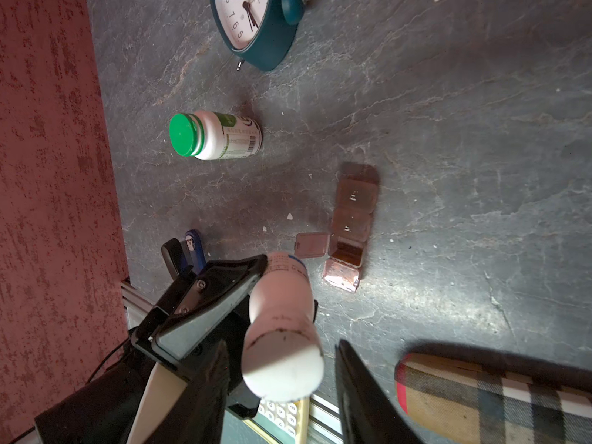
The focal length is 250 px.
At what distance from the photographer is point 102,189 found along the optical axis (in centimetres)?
61.1

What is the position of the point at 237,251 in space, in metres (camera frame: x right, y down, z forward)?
(-0.095, 0.043, 0.396)

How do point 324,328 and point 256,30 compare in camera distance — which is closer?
point 256,30

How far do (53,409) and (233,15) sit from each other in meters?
0.358

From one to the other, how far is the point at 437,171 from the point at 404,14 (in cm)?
13.2

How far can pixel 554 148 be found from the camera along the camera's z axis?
0.195 m

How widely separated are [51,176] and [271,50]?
59.0 centimetres

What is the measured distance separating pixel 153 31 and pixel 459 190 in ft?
1.644

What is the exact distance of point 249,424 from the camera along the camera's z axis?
0.416 meters

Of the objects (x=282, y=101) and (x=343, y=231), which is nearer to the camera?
(x=343, y=231)

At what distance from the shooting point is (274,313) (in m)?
0.100

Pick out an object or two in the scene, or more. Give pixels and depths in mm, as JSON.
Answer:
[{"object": "green cap", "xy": [183, 135], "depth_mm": 247}]

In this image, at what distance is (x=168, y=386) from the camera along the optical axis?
159mm

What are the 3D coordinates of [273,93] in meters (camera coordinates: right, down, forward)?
(-0.029, -0.149, 0.305)

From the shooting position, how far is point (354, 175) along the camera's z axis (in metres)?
0.275

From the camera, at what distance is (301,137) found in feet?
0.977

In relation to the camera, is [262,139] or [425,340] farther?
[262,139]

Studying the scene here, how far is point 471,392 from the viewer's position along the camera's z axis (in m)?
0.230
